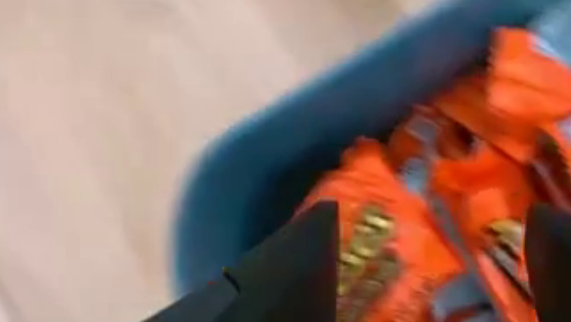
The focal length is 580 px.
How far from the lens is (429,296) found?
0.545 ft

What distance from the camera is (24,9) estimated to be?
25.7 centimetres

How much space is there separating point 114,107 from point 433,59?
13.3cm

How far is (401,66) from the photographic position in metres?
0.165

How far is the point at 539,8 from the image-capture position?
174mm

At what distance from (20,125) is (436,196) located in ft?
0.555

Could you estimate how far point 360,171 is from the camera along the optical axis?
16.9 cm

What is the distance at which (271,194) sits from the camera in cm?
18.5

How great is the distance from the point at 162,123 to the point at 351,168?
0.321ft

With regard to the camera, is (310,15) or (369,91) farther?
(310,15)

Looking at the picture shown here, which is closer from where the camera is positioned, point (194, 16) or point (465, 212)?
point (465, 212)

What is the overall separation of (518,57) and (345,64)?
53mm

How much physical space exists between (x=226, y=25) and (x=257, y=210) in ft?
0.303

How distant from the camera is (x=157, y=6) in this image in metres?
0.247

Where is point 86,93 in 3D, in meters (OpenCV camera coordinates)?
(-0.079, -0.028, 0.247)

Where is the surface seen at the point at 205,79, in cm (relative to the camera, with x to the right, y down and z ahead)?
(-3.1, -3.3, 23.9)

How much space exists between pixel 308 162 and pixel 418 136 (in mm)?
42

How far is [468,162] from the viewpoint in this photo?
17.7 centimetres

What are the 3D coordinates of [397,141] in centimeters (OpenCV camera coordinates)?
(4.1, -0.7, 20.6)

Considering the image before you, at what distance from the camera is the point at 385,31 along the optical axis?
22.8cm

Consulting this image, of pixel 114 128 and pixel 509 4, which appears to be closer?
pixel 509 4
